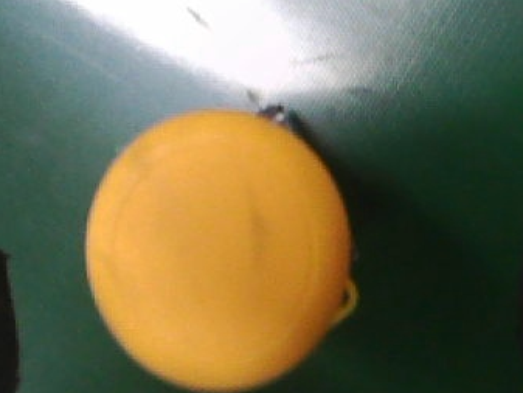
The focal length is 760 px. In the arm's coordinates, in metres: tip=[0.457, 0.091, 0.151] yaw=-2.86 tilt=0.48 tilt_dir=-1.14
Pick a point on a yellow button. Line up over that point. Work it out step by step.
Yellow button: at (218, 249)
Going straight down, the gripper lands at: (278, 300)
Offset right in the image ~ -0.008 m
Offset up in the image ~ 0.009 m
Image right, in the arm's axes = (cos(yaw), sin(yaw)) = (cos(-2.86), sin(-2.86)) = (-0.961, -0.278)
Image up, in the arm's axes = (-sin(yaw), cos(yaw)) = (0.278, -0.961)
Move = offset right * image right + offset up * image up = -0.008 * (-0.961, -0.278) + 0.009 * (0.278, -0.961) = (0.010, -0.006) m
Target = tip + move = (0.457, 0.091) + (0.010, -0.006) = (0.467, 0.085) m
Length of the move = sqrt(0.010**2 + (-0.006)**2) = 0.012 m
Lined up before the move (within 0.02 m)? 0.012 < 0.02, so yes
